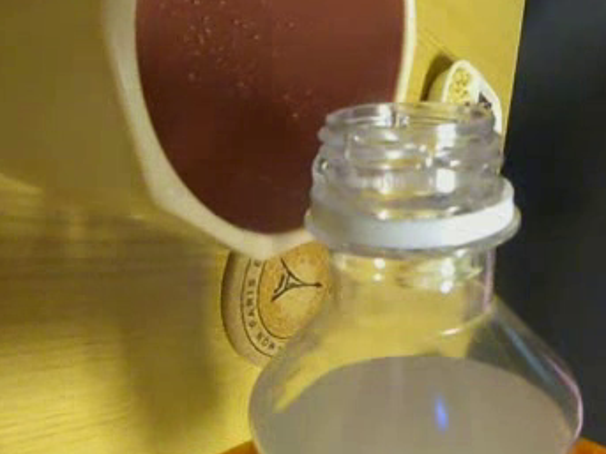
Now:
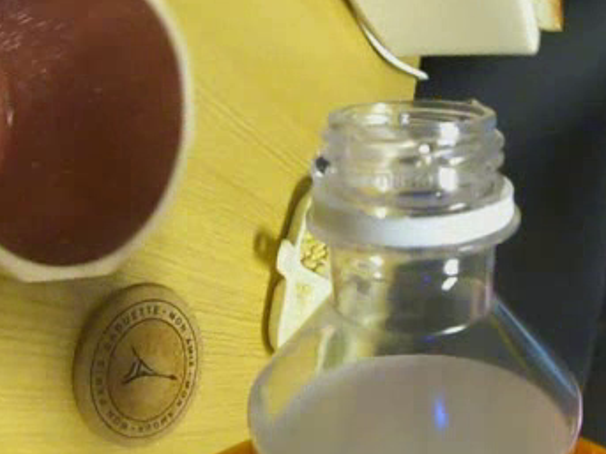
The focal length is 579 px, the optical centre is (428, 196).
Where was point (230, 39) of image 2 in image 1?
out of view
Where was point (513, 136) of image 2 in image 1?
out of view
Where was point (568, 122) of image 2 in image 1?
out of view
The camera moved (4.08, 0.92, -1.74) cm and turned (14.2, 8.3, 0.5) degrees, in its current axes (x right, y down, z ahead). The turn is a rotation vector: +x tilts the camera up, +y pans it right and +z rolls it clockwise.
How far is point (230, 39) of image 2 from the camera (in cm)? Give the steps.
Same point in image 1: out of view, so can't triangulate
Estimated depth ≈ 32.9 cm
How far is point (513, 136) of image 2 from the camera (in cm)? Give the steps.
Same point in image 1: out of view, so can't triangulate
Estimated depth ≈ 71.8 cm
